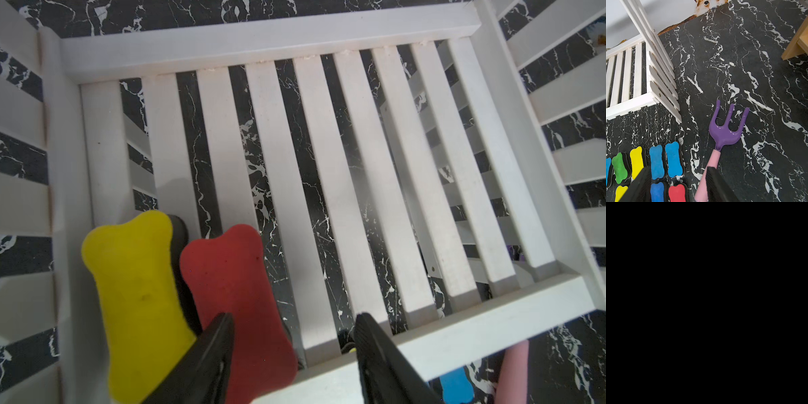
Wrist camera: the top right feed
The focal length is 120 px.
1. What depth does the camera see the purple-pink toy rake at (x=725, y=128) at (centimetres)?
About 31.0 cm from the camera.
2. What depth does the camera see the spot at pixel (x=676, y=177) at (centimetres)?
About 28.2 cm from the camera.
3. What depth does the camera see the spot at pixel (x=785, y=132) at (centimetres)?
About 29.9 cm from the camera.
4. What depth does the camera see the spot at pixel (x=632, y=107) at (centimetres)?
About 20.7 cm from the camera.
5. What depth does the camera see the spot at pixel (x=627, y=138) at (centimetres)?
About 34.0 cm from the camera.
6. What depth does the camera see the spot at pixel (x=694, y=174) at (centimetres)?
About 28.2 cm from the camera.
